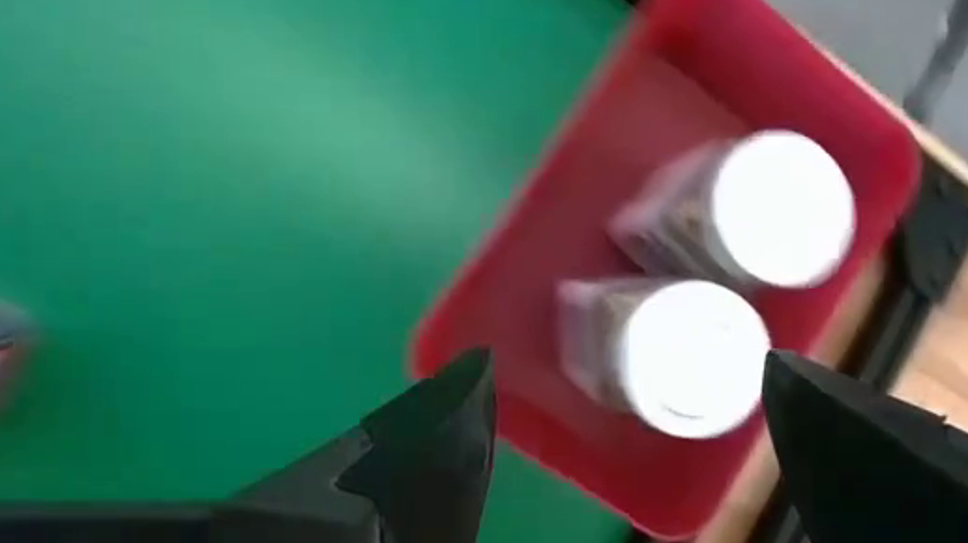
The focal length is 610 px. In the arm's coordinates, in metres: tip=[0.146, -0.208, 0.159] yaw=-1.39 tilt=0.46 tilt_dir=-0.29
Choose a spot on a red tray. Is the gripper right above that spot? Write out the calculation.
Red tray: pixel (530, 304)
Going straight down, the gripper lands at: (517, 329)
Gap right in the picture ≈ 0.006 m
Gap up in the picture ≈ 0.011 m
Picture right, in the arm's axes = (cos(yaw), sin(yaw)) = (cos(-1.39), sin(-1.39)) = (0.180, -0.984)
Picture up, in the arm's axes = (-sin(yaw), cos(yaw)) = (0.984, 0.180)
Move = gap right × picture right + gap up × picture up = 0.006 × (0.180, -0.984) + 0.011 × (0.984, 0.180) = (0.012, -0.004) m
New position = tip + move = (0.146, -0.208) + (0.012, -0.004) = (0.158, -0.212) m
Length of the move = √(0.012² + (-0.004)²) = 0.013 m
Lined up (within 0.02 m)? 0.013 < 0.02, so yes
